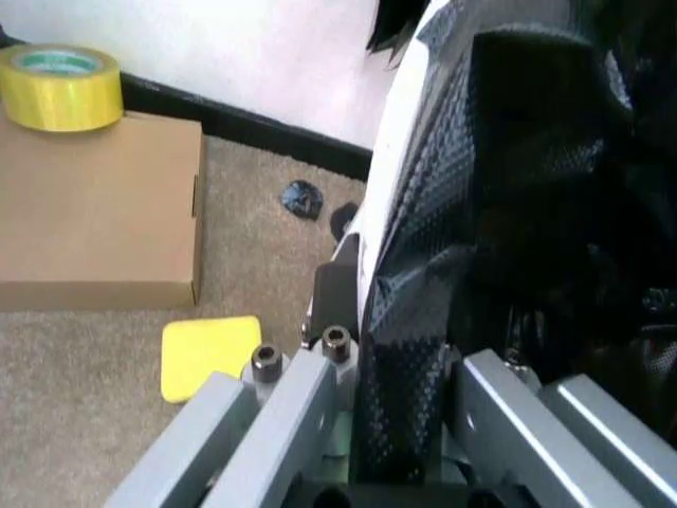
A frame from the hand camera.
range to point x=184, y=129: 18.2 in
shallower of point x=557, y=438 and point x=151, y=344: point x=557, y=438
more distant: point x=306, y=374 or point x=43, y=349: point x=43, y=349
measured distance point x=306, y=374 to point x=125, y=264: 14.7 in
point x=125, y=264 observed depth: 14.8 in
